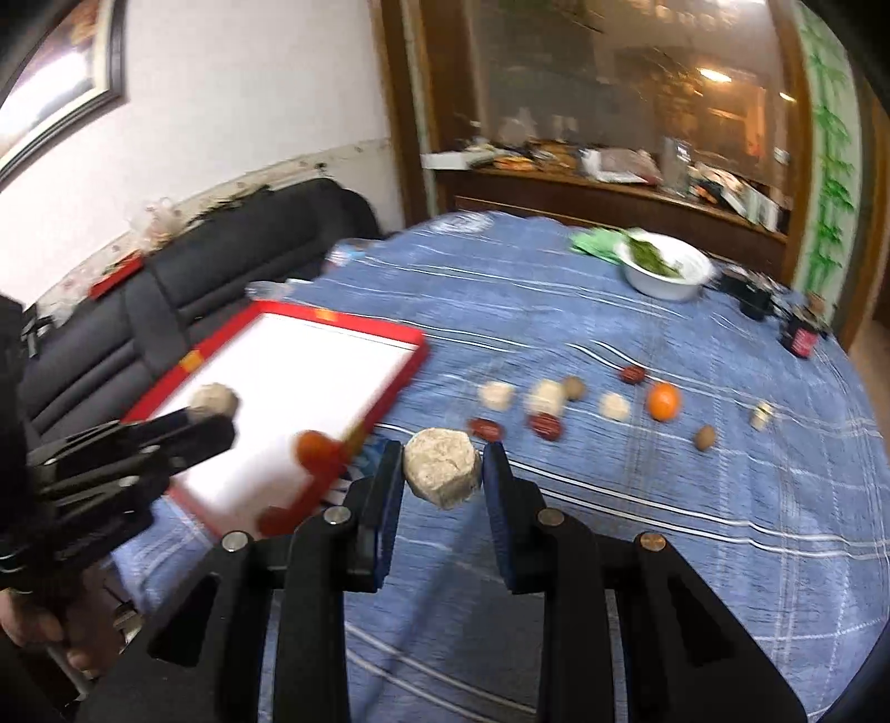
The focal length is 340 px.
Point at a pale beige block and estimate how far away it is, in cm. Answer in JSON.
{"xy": [442, 467], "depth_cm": 10.6}
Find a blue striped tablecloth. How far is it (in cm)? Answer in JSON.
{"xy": [686, 491], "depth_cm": 18.1}
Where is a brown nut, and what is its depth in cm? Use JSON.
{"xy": [705, 438], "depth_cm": 19.6}
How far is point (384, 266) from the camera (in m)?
0.521
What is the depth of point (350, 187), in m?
1.333
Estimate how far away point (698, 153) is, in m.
0.557
